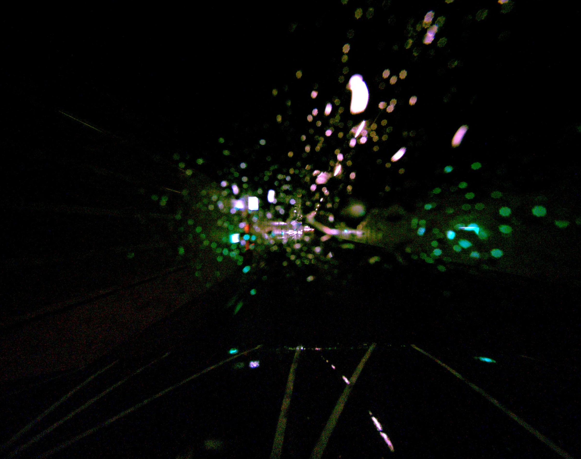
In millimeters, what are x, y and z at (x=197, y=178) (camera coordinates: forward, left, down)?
(5494, 2259, -1235)

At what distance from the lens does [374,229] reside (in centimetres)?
1925

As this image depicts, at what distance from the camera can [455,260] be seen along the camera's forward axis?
28.6 ft

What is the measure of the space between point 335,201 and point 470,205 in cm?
1891

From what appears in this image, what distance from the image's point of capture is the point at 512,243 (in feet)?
20.3

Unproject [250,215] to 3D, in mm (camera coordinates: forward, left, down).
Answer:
(11184, 2000, -692)

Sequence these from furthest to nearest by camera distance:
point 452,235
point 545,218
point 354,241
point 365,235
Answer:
point 354,241, point 365,235, point 452,235, point 545,218

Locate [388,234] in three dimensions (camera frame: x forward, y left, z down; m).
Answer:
(15.87, -7.21, 0.37)

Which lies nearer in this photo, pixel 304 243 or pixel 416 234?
pixel 416 234

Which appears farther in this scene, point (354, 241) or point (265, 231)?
point (354, 241)

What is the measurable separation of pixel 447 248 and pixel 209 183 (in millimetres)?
9720

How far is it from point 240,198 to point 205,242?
394 centimetres

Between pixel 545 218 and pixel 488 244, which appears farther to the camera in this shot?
pixel 488 244

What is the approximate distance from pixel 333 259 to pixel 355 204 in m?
16.3

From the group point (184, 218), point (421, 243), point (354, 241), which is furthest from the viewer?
point (354, 241)

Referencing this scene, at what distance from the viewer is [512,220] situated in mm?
6204

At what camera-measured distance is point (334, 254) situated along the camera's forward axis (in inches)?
543

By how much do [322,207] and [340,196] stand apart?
10.1 meters

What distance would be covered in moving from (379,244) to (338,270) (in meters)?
10.7

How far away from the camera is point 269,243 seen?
18000 mm

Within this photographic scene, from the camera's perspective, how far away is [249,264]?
10.5m

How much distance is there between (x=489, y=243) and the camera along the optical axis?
7.04m

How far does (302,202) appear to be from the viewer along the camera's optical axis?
26.7 m
